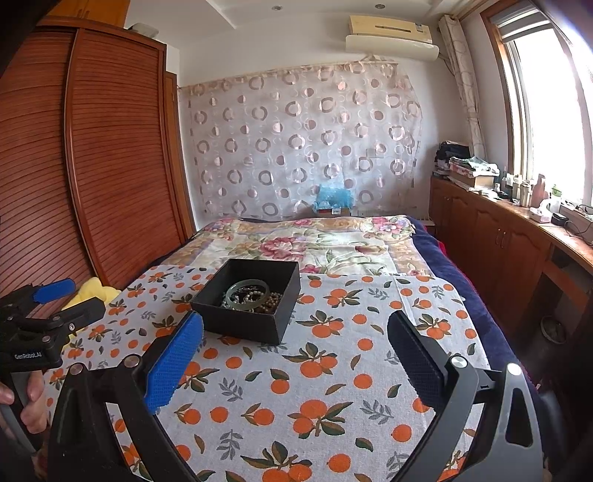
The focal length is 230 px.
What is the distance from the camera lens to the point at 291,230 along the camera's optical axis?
56.48 inches

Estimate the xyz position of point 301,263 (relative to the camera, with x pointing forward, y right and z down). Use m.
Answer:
(1.048, 0.030, 0.060)

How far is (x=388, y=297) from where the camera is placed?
0.344 meters

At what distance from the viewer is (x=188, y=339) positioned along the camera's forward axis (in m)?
0.092

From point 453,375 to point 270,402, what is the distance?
0.212 m

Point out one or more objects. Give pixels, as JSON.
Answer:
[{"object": "smooth pale-green bangle", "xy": [247, 293]}]

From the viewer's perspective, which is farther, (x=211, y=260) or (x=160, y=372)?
(x=211, y=260)

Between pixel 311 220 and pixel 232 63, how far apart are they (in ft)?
5.961

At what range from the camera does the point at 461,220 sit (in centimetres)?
140.2

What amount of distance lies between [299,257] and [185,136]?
6.285ft

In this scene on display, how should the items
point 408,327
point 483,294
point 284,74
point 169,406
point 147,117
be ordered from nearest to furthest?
point 408,327 < point 169,406 < point 147,117 < point 483,294 < point 284,74

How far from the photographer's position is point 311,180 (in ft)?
6.867

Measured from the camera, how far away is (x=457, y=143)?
4.935ft

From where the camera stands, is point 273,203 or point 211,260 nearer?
point 211,260

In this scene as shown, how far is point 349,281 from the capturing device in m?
0.393

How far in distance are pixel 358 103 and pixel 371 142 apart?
39.2 cm

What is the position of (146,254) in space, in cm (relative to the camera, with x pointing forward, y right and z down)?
(106.6, -82.1, 2.5)

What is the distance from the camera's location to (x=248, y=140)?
1973 millimetres
